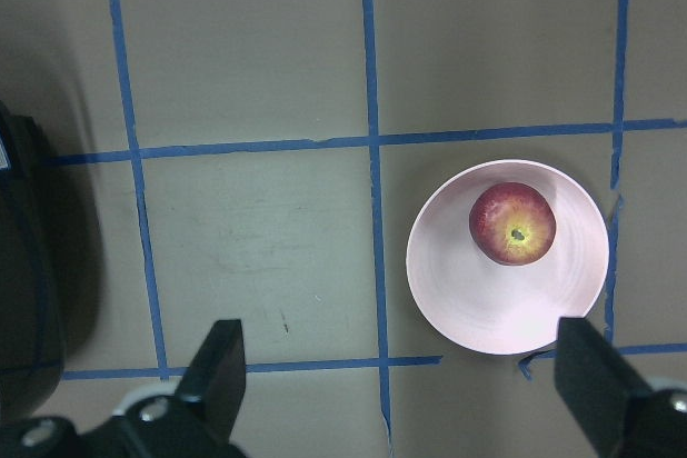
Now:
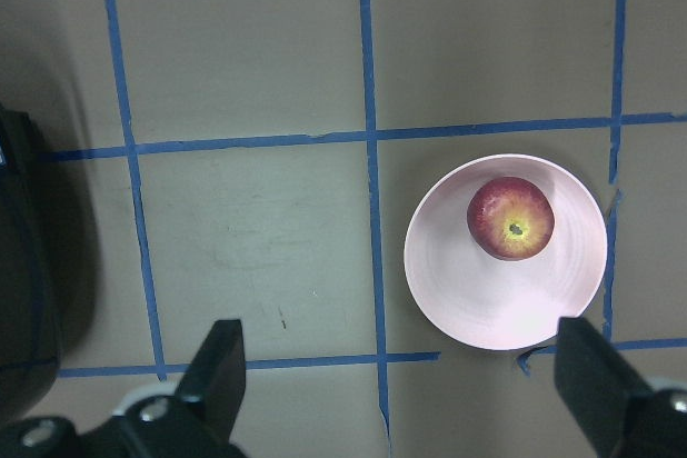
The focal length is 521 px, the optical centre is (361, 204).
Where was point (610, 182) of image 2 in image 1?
[612, 188]
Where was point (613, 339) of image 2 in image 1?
[614, 343]
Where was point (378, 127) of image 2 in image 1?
[381, 132]
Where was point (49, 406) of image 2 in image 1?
[52, 407]
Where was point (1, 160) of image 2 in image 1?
[7, 164]
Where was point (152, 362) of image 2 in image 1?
[155, 365]
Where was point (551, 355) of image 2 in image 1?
[552, 358]
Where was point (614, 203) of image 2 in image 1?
[615, 209]
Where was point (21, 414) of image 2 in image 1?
[24, 415]
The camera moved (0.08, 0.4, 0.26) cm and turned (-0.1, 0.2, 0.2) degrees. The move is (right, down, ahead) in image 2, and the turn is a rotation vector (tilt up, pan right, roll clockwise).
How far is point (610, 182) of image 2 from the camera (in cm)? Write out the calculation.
Match in image 1: (612, 188)
Lens distortion: small
Without the rotation = (612, 188) rotated by (0.1, -0.2, -0.2) degrees = (610, 186)
Shift in y = 186 - 182 = 4 px, too small to triangulate
Depth ≈ 51.5 cm
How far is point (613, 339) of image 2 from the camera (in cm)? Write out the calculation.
Match in image 1: (614, 343)
Lens distortion: small
Without the rotation = (614, 343) rotated by (0.1, -0.2, -0.2) degrees = (612, 341)
Shift in y = 341 - 339 = 2 px, too small to triangulate
Depth ≈ 54.6 cm
